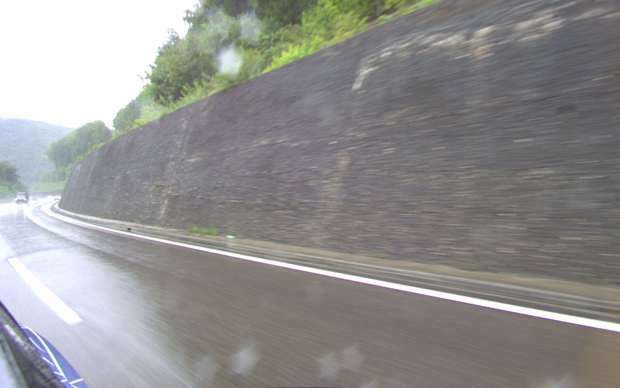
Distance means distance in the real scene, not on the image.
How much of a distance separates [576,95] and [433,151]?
8.23 feet

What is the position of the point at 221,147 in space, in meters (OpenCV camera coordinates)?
(-3.43, -1.80, 13.21)

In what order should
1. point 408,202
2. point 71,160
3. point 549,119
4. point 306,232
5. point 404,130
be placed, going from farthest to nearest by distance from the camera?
point 71,160
point 306,232
point 404,130
point 408,202
point 549,119

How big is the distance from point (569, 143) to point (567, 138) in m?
0.12

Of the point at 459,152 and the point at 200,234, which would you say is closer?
the point at 459,152

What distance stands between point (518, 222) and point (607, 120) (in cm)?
208

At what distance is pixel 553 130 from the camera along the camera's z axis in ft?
18.6

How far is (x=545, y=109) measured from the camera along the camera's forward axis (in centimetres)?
587

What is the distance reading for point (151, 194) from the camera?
54.9 feet

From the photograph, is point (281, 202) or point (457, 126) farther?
point (281, 202)

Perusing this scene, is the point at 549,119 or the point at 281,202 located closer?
the point at 549,119

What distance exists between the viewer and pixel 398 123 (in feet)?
25.4

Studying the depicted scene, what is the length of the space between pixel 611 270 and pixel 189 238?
1082 centimetres

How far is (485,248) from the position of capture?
19.3 ft

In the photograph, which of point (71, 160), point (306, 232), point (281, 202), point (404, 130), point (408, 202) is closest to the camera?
point (408, 202)

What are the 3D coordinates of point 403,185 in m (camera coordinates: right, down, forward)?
(2.22, -0.16, 7.26)

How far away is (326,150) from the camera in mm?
9044

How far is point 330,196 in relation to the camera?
852 cm

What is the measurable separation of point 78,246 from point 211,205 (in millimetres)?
4340

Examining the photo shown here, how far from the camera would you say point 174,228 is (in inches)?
546

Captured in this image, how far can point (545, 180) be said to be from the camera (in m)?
5.58

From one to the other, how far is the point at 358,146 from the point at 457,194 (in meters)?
2.81

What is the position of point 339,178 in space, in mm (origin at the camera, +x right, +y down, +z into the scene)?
(899, -357, 8433)
